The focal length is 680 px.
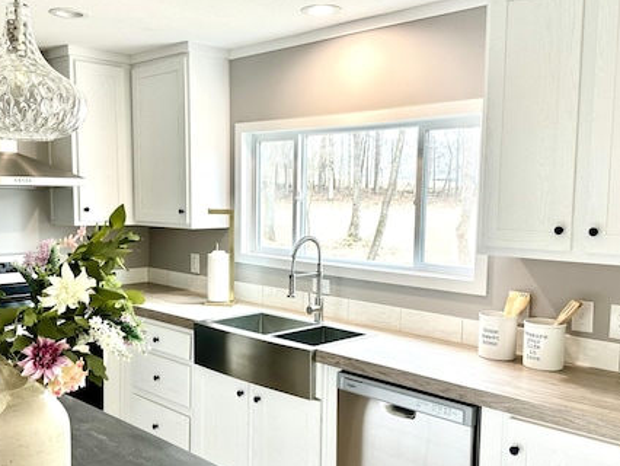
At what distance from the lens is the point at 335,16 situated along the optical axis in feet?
10.5

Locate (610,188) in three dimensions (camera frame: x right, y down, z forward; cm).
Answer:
(94, -14, 222)

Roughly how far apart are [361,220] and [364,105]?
556 millimetres

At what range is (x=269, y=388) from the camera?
2835 millimetres

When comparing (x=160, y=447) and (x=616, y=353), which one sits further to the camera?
(x=616, y=353)

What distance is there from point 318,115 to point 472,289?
1.20 m

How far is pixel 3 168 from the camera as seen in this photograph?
3.42 m

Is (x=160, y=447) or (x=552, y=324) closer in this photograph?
(x=160, y=447)

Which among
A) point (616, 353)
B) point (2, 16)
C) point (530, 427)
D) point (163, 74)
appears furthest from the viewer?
point (163, 74)

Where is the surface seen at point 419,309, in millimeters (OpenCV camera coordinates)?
(496, 349, 3110)

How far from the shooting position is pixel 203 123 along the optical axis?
3.79 meters

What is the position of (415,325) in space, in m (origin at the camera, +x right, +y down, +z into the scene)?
(0.48, 0.42, 3.12)

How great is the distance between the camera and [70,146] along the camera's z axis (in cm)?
385

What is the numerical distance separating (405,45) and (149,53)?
1593mm

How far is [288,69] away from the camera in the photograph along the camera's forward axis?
143 inches

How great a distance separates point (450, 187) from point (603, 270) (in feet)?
2.49

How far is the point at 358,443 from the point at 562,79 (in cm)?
147

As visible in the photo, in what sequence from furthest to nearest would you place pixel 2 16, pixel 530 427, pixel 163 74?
pixel 163 74 > pixel 2 16 > pixel 530 427

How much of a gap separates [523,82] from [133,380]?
2.48 m

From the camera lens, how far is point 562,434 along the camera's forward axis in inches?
80.5

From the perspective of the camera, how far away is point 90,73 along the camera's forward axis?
3882 mm

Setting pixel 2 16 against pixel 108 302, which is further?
pixel 2 16

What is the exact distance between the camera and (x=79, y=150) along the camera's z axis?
12.6ft
